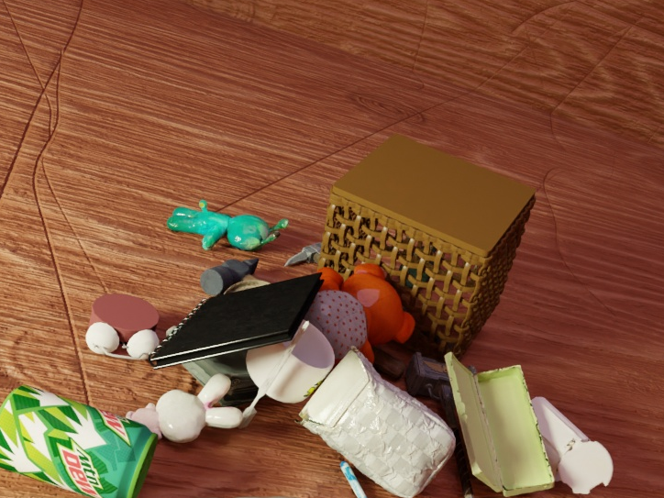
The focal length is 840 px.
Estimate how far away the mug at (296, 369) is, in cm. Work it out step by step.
Edge pixels: (256, 386), (332, 347)
Real size ≈ 10.4 cm
Size in the image = √((332 - 256)² + (386 - 347)²) = 85 px
Depth = focal length × real size / size in the image = 840 × 10.4 / 85 = 102.8 cm
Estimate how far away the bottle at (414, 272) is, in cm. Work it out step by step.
Edge pixels: (416, 246), (416, 284)
Real size ≈ 6.8 cm
Size in the image = 284 - 246 = 38 px
Depth = focal length × real size / size in the image = 840 × 6.8 / 38 = 150.3 cm
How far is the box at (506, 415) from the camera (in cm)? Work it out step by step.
Edge pixels: (453, 353), (494, 491)
Real size ≈ 18.5 cm
Size in the image = √((494 - 453)² + (491 - 353)²) = 144 px
Depth = focal length × real size / size in the image = 840 × 18.5 / 144 = 107.9 cm
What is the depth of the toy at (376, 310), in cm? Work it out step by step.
Edge pixels: (325, 266), (397, 379)
Real size ≈ 18.4 cm
Size in the image = √((397 - 325)² + (379 - 266)²) = 134 px
Depth = focal length × real size / size in the image = 840 × 18.4 / 134 = 115.3 cm
